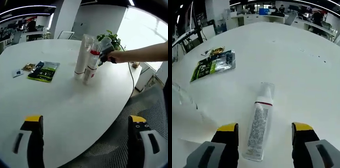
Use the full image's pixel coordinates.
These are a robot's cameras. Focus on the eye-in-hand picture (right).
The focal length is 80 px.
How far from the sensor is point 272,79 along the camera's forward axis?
18.3 cm

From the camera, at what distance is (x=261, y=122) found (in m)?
0.10

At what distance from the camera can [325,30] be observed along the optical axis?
4.036 feet

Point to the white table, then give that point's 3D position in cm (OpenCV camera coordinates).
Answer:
(317, 83), at (15.2, -0.3, 16.7)

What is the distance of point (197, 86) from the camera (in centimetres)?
19.1

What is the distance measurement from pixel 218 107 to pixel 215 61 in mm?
167

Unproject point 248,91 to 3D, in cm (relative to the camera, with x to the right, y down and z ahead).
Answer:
(-1.4, 1.5, 16.7)

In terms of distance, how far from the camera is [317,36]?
489mm

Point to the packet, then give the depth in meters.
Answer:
(212, 65), 0.238 meters

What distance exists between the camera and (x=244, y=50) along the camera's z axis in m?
0.28

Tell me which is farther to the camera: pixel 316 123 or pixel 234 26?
pixel 234 26

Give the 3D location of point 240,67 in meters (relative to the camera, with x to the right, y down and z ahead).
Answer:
(-0.043, -0.045, 0.220)

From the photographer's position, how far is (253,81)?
184mm

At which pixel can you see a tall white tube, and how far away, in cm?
(259, 126), 9.6 cm

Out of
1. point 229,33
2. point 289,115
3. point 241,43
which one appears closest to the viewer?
point 289,115

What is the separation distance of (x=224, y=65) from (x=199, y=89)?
9.8 centimetres

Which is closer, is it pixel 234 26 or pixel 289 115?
pixel 289 115

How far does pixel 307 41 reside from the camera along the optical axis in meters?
0.35

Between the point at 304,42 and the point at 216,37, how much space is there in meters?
0.56

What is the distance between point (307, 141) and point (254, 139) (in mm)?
61
